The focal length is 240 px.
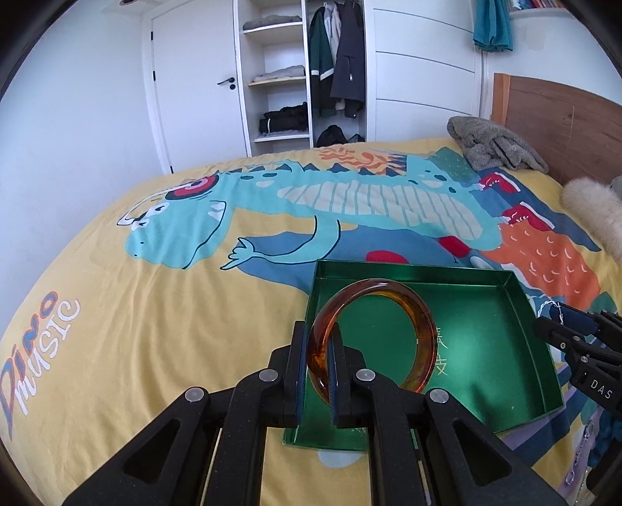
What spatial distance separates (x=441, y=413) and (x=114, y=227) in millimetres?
801

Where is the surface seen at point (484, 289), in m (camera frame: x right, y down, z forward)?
(0.247, 0.035, 0.288)

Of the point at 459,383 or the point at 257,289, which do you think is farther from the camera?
the point at 257,289

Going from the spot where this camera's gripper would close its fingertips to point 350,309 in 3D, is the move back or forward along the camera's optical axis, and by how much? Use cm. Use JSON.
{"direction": "forward", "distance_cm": 15.4}

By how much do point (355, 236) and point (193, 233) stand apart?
316mm

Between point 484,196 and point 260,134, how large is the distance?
1.392 m

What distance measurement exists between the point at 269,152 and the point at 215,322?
147.7cm

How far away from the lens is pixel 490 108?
88.3 centimetres

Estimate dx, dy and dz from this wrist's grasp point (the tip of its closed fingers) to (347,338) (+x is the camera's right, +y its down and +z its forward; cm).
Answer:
(3.5, 4.6, 12.3)

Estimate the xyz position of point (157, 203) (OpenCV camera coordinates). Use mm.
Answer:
(-496, -193, 609)

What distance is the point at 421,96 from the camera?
1.007 metres

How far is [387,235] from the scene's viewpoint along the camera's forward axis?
1.265 ft

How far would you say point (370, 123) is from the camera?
1.157 meters

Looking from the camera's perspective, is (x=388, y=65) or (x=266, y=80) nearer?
(x=388, y=65)

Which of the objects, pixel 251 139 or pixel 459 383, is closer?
pixel 459 383

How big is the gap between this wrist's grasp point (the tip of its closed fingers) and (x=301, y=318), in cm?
14.8

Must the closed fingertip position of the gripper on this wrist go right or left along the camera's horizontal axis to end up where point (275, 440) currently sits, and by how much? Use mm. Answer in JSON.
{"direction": "left", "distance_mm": 37}

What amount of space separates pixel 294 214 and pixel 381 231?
6.83 inches

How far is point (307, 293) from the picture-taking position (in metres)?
0.304

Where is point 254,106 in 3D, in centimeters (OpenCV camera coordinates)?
(-39.1, -99.2, 122.7)

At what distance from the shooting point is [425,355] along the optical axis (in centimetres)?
11.7

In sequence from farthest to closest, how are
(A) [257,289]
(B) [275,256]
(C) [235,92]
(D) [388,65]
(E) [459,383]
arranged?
(C) [235,92] → (D) [388,65] → (B) [275,256] → (A) [257,289] → (E) [459,383]

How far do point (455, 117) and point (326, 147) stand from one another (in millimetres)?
549

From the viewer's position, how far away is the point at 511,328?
0.772 ft

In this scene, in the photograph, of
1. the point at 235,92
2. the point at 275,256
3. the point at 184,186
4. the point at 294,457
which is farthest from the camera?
the point at 235,92

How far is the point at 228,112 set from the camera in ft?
5.157

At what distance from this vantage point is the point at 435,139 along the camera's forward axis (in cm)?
86.6
